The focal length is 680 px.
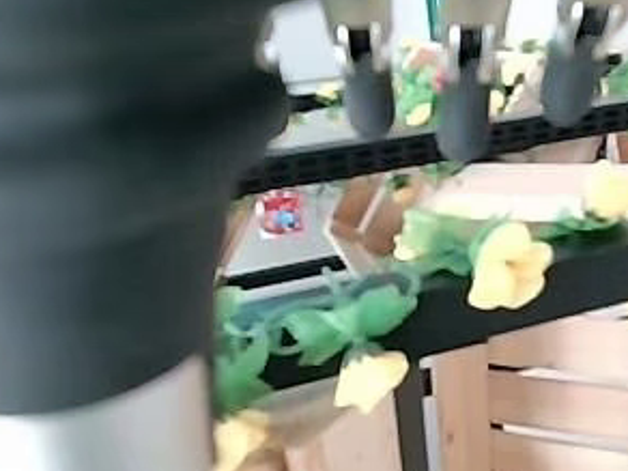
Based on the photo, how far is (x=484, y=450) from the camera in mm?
760

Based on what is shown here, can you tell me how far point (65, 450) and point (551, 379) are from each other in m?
0.72

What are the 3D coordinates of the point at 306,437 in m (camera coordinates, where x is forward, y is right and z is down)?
(0.249, -0.003, 0.076)

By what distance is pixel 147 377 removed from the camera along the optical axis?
71mm

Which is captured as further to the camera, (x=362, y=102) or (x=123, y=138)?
(x=362, y=102)

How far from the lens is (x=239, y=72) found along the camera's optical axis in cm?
6.4

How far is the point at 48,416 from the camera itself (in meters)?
0.07

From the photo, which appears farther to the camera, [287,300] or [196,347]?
[287,300]

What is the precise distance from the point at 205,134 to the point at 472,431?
72.1 centimetres

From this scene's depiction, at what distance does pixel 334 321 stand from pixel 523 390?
21.63 inches

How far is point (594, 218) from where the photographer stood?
1.024 ft

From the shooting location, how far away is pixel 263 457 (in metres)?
0.24

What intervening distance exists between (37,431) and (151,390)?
0.037 feet

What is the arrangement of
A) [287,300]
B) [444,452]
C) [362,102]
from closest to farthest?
[362,102] < [287,300] < [444,452]

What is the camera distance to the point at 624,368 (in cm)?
66.9

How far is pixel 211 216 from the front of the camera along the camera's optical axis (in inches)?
2.70

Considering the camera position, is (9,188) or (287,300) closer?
(9,188)

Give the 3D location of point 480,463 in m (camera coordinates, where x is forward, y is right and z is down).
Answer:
(0.749, 0.191, 0.263)

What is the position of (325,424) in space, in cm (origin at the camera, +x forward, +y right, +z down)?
(25.5, 0.4, 7.3)

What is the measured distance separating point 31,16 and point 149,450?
45 mm

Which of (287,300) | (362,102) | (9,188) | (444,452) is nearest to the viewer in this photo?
(9,188)

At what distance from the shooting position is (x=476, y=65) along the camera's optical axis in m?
0.18
